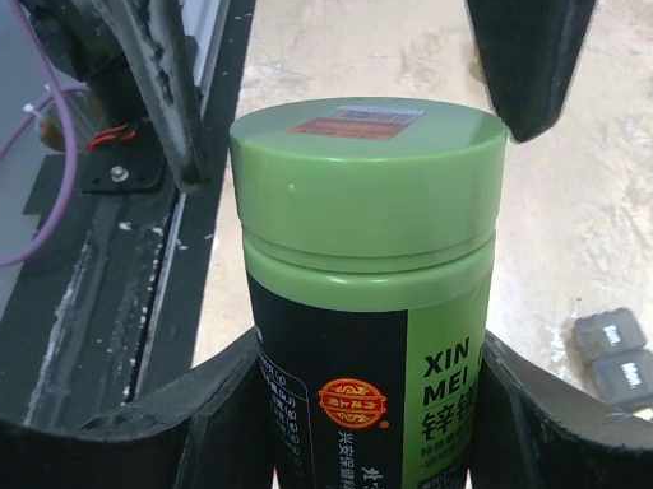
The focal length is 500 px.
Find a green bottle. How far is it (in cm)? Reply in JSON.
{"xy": [369, 196], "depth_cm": 7.2}
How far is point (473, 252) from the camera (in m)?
0.085
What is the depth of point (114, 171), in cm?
43.1
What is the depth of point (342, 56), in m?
0.499
